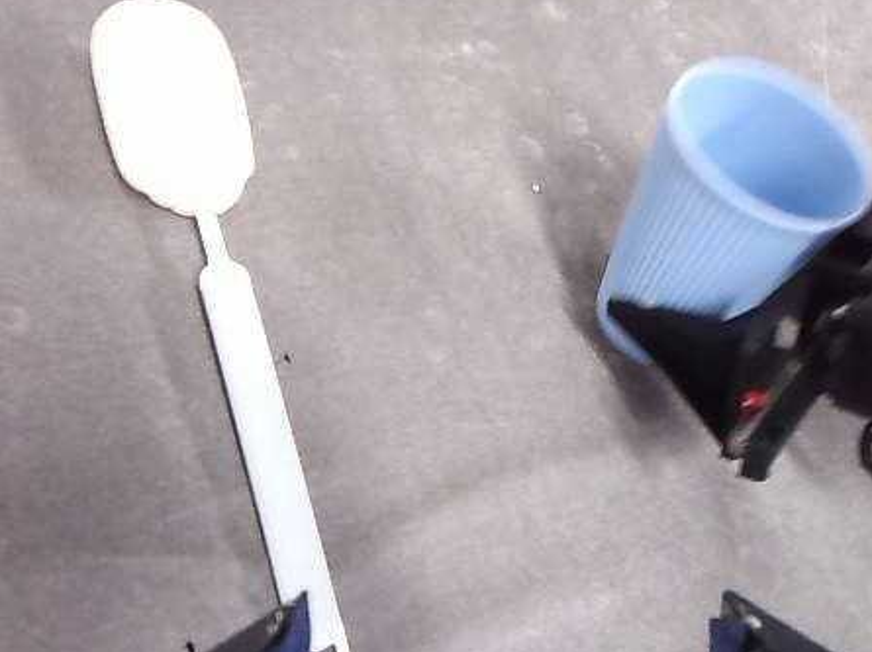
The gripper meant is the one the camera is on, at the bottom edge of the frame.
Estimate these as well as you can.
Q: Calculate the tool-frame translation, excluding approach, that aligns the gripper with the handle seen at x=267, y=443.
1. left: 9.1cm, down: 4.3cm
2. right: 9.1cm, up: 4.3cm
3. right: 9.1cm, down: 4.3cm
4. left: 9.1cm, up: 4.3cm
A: 1. left: 9.1cm, down: 4.3cm
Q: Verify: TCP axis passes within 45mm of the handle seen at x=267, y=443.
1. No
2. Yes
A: 1. No
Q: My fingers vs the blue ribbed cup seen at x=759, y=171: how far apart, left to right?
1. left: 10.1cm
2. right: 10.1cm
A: 2. right: 10.1cm
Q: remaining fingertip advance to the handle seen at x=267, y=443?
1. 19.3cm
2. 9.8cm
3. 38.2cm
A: 1. 19.3cm
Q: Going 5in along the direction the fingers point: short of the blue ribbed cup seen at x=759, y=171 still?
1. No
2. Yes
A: 2. Yes
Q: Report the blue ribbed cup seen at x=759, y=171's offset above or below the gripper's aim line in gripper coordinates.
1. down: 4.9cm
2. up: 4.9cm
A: 2. up: 4.9cm
